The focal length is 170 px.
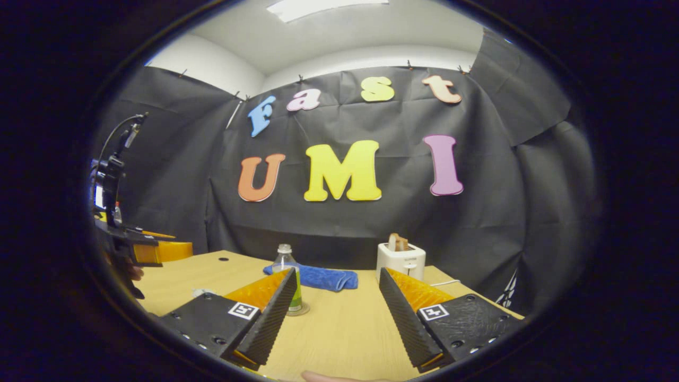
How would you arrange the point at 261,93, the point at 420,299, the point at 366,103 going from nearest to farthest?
the point at 420,299 → the point at 366,103 → the point at 261,93

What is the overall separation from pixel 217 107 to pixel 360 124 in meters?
1.381

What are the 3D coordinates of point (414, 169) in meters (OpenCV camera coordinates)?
(0.307, -0.122, 0.657)

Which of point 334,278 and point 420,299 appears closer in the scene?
point 420,299

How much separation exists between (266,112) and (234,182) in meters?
0.643

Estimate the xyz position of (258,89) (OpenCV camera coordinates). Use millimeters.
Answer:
(-1057, -1524, 1573)

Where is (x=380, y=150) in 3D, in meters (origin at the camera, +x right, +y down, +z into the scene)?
(0.179, -0.227, 0.732)

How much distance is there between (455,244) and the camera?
0.562 meters

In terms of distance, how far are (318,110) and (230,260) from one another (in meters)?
1.077

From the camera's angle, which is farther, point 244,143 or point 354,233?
point 244,143

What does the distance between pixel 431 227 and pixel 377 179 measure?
322 mm

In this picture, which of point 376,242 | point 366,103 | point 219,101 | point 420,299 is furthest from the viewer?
point 219,101

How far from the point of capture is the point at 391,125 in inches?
29.60

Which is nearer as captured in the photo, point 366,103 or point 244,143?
point 366,103

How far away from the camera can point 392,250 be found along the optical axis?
0.521 metres

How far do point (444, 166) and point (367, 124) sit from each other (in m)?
0.446

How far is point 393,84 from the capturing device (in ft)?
2.637

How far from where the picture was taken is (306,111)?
36.45 inches

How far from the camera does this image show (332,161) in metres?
0.795

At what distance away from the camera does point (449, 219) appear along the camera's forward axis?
1.915ft

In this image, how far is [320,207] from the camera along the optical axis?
765 mm

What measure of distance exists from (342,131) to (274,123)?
0.535 meters

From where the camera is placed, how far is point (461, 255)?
0.539 m
